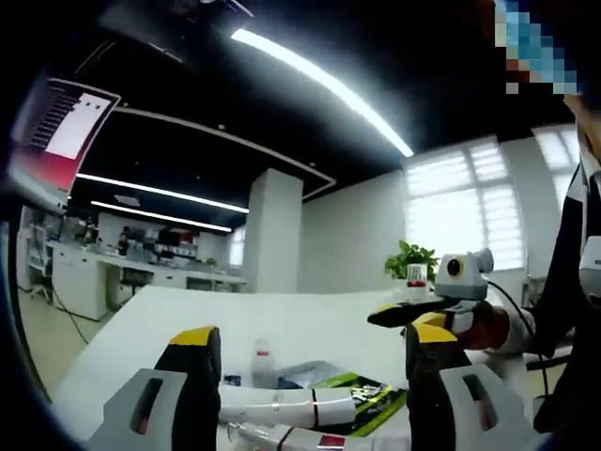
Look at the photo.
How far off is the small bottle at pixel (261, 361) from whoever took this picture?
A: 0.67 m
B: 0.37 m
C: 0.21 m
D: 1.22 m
C
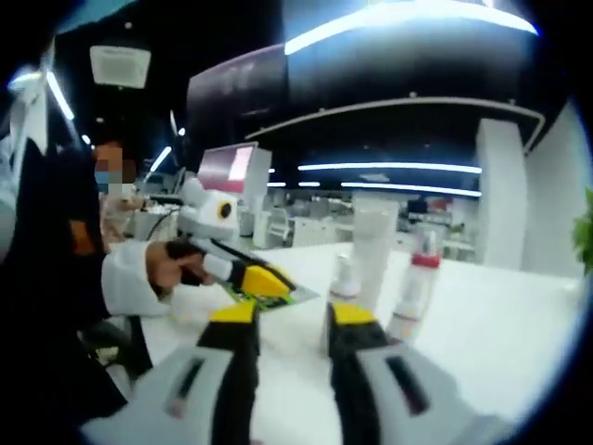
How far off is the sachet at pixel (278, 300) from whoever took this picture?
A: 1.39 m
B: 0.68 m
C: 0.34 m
C
